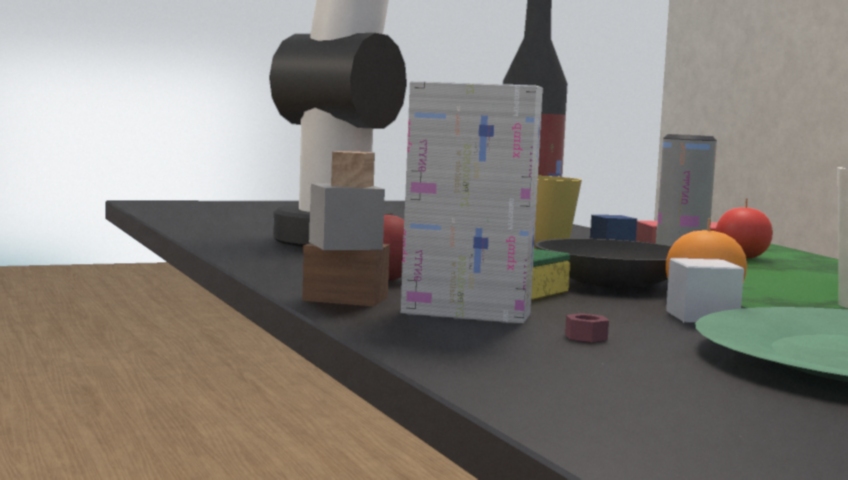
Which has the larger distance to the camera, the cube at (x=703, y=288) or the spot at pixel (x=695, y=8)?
The spot at pixel (x=695, y=8) is further.
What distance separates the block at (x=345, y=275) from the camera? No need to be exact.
Around 0.8 meters.
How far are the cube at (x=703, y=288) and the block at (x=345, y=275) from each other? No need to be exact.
roughly 0.3 meters
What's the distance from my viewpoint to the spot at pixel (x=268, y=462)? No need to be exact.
I'd estimate 2.4 meters.
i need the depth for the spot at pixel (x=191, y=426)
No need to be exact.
Roughly 2.6 meters.
